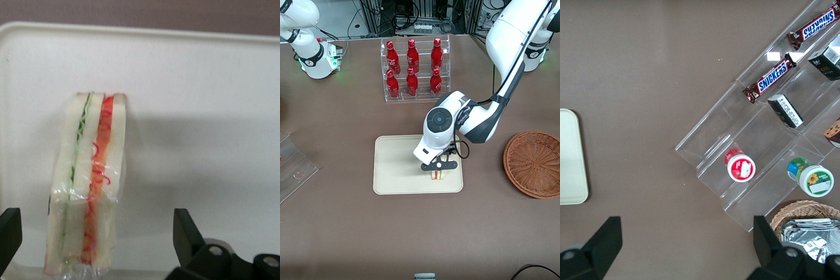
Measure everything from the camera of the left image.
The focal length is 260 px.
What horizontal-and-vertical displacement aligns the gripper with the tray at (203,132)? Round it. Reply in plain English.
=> The lateral and vertical move bringing the gripper in line with the tray at (203,132) is 4in right and 1in up.
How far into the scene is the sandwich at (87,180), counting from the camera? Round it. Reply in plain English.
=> From the viewpoint of this photo, the sandwich at (87,180) is 7in away.
